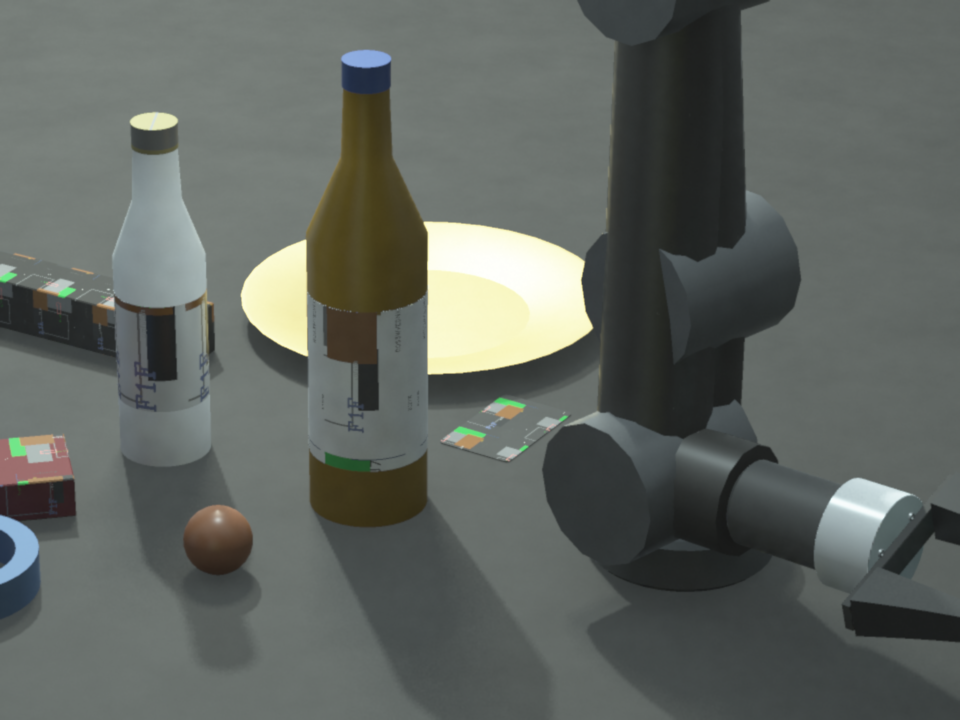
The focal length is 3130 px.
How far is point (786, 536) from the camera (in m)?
1.811
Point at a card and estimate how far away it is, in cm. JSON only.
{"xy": [505, 428], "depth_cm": 210.5}
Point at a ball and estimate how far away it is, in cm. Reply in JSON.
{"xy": [218, 540], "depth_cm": 189.7}
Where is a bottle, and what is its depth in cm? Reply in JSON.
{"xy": [160, 309], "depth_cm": 200.2}
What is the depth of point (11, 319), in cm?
223.4
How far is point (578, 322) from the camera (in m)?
2.224
